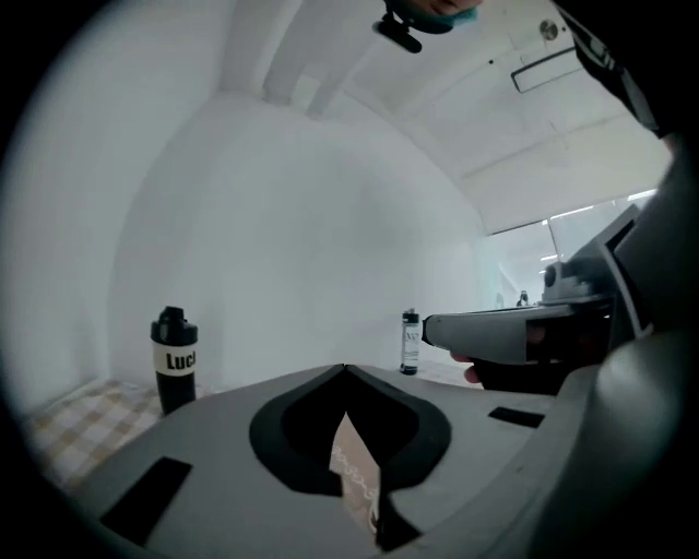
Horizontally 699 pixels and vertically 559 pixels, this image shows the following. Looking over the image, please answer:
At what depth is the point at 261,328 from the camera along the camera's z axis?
41.2 cm

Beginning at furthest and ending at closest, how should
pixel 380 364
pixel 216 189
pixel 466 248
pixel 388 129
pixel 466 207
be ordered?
pixel 466 207
pixel 466 248
pixel 388 129
pixel 380 364
pixel 216 189

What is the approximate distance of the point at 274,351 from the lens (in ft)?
1.37

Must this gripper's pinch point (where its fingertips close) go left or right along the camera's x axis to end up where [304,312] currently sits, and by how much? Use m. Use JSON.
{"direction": "left", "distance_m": 0.148}

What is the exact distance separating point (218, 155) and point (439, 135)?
2813 millimetres

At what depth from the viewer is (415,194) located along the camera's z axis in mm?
948

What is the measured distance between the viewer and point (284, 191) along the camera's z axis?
1.636 feet

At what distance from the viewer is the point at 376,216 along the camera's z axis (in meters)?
0.71

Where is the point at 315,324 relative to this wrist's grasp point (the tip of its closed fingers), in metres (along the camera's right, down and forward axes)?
(-0.118, 0.091, 0.385)

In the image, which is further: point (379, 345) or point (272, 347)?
point (379, 345)

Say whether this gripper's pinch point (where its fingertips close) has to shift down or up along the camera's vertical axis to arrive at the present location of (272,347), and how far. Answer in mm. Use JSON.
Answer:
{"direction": "down", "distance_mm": 142}

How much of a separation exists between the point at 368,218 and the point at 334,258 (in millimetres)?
256

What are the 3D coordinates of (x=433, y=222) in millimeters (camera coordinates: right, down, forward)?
(555, -380, 1008)

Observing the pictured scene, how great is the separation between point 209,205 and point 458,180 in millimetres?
3271

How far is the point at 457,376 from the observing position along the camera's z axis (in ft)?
1.71

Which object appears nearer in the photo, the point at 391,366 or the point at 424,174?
the point at 391,366

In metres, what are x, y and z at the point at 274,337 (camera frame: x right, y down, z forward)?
(-0.214, 0.168, 0.426)

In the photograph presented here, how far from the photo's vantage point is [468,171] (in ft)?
7.17

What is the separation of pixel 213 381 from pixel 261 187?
59.2 centimetres

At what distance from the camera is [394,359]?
0.65 metres

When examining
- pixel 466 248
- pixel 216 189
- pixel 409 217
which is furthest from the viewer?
pixel 466 248

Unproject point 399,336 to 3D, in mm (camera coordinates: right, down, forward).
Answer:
(212, 254, 677)

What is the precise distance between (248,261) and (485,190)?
324.3 centimetres

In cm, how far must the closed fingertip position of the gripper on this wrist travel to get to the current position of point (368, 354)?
52.8

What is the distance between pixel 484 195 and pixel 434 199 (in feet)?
6.34

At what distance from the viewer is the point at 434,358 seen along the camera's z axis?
2.682 feet

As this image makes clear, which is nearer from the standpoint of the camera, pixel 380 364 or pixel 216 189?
pixel 216 189
